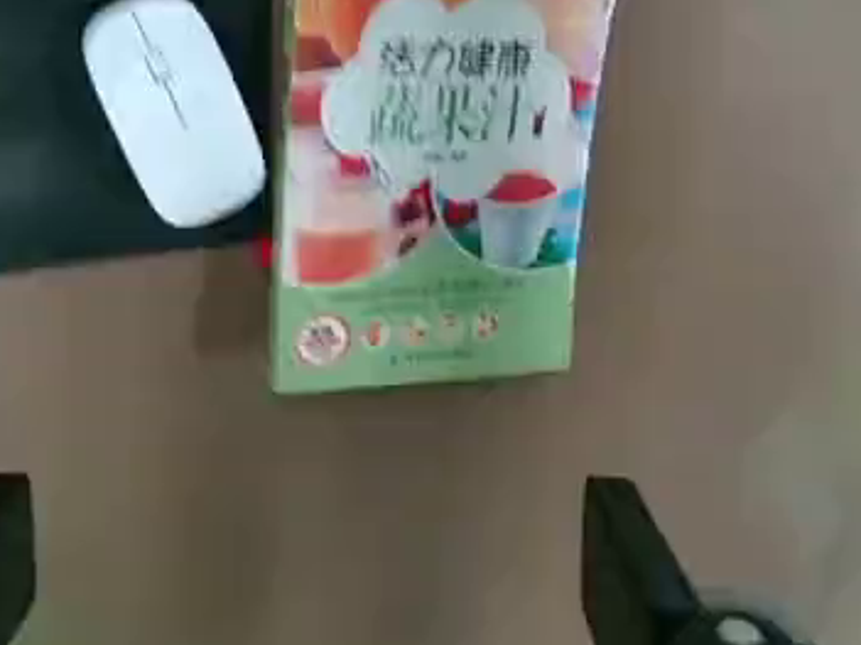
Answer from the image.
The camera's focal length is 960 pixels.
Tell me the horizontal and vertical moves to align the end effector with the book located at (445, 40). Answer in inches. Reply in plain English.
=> About 2 inches right and 3 inches up.
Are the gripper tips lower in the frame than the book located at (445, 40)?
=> Yes.
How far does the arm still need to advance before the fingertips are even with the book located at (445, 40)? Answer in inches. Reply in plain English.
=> The book located at (445, 40) is 13 inches ahead.
